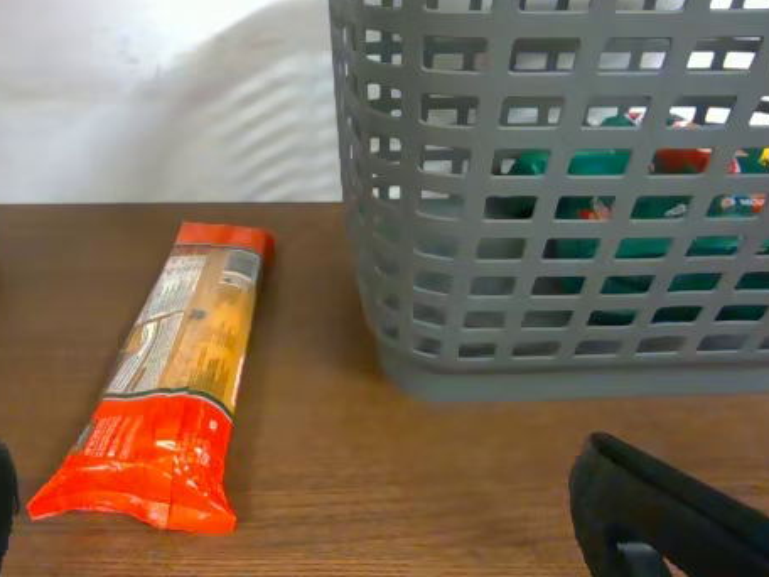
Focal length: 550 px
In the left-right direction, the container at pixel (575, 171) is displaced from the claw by 12.1 centimetres to the right.
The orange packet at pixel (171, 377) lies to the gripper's left.
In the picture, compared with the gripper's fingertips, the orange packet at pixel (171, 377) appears higher.
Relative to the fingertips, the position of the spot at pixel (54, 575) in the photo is lower.
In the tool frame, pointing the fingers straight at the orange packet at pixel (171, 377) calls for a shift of 7.6 centimetres to the left and 11.7 centimetres down.
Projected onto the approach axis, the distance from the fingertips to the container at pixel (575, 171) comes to 16.9 centimetres.
